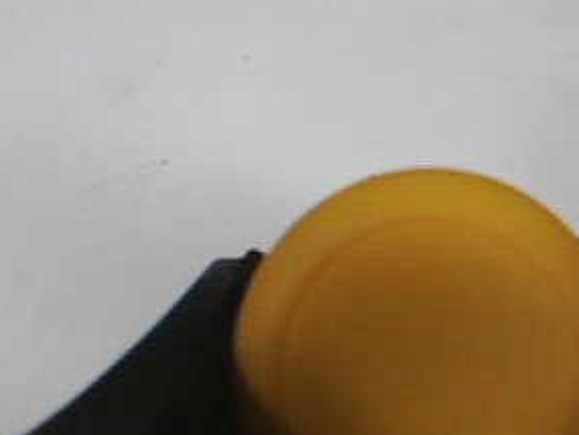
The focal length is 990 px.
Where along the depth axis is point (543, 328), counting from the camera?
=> About 10.1 centimetres from the camera.
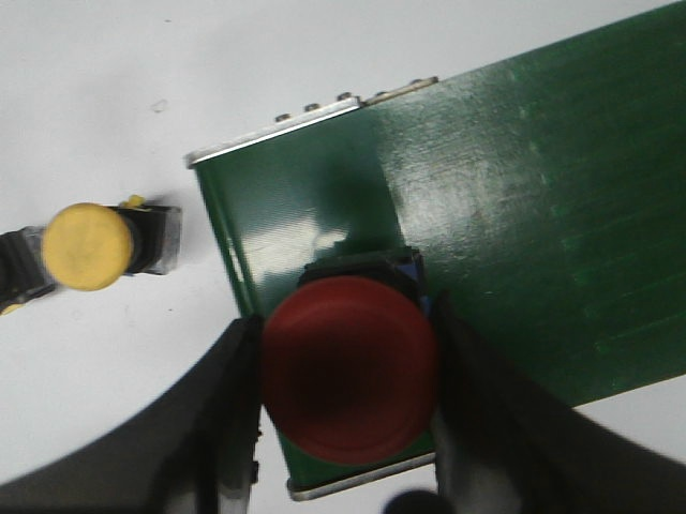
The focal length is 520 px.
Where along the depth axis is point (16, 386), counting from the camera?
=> About 31.0 centimetres from the camera.
